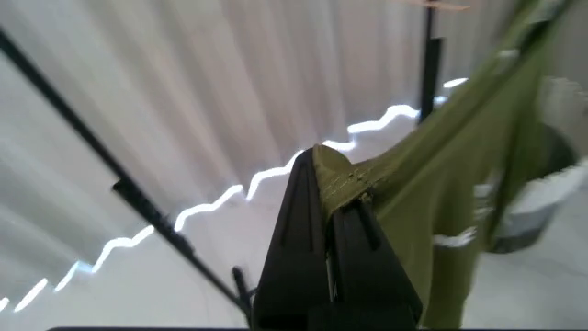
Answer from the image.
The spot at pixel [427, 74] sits 0.717 m from the camera.
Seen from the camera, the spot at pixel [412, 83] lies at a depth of 1.573 m.
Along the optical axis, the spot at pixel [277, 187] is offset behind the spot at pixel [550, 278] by 0.579 m.
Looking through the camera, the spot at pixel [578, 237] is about 1.016 m away.
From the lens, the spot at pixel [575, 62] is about 1.258 m away.
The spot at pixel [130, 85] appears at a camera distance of 1.056 m.
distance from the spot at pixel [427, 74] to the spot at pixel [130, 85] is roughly 0.960 m
